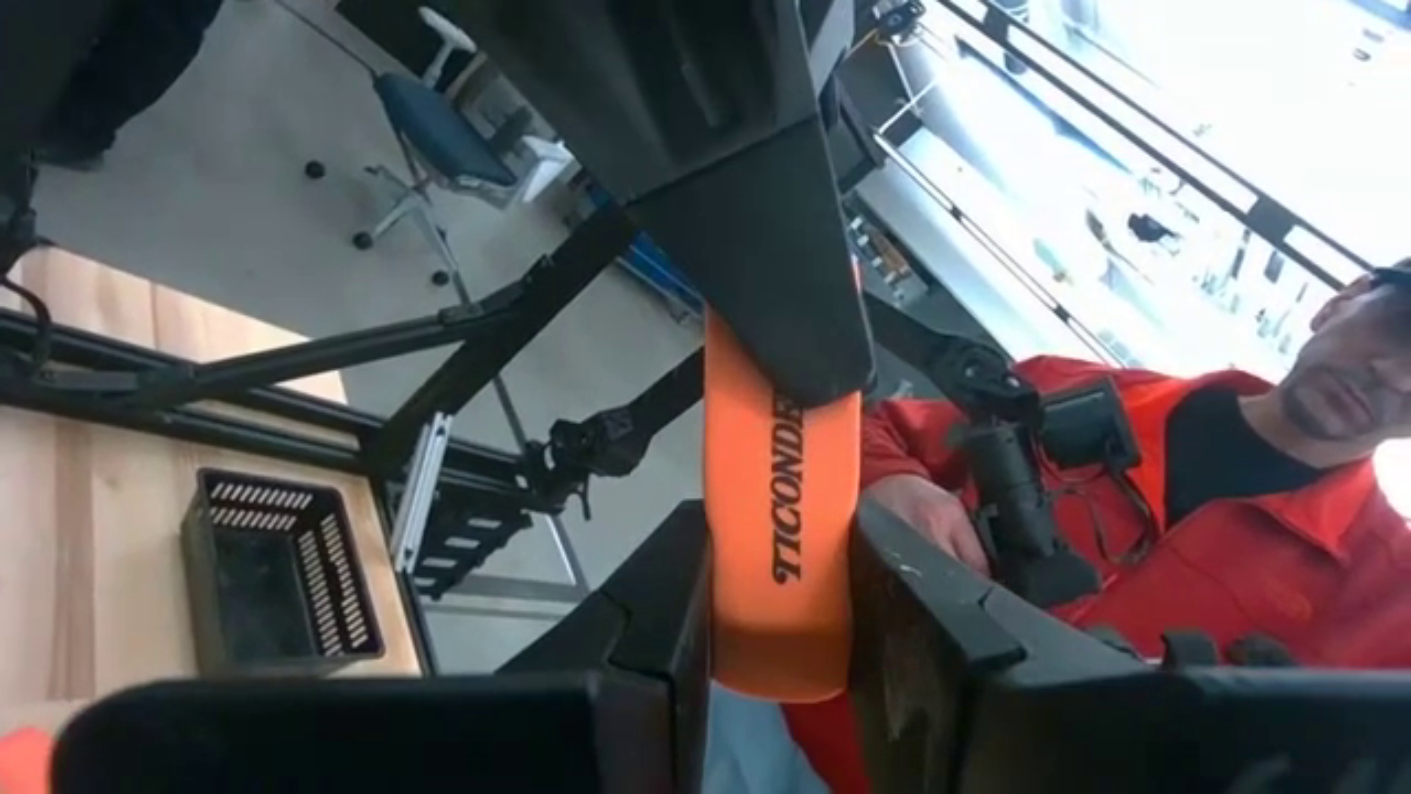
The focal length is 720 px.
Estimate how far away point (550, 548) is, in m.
2.340
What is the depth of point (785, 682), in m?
0.087
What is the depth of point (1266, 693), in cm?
3.5
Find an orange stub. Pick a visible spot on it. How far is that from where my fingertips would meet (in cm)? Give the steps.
Where the fingertips would meet: pixel (776, 529), depth ≈ 11.0 cm
Orange stub: pixel (781, 448), depth ≈ 9.3 cm
Forward = object depth − fingertip depth = 9.3 − 11.0 = -1.7 cm
Right of the fingertips ≈ -0.1 cm
Down from the fingertips ≈ -1.3 cm
Distance = √(forward² + right² + down²) = √((-1.7)² + (-0.1)² + (-1.3)²) = 2.1 cm
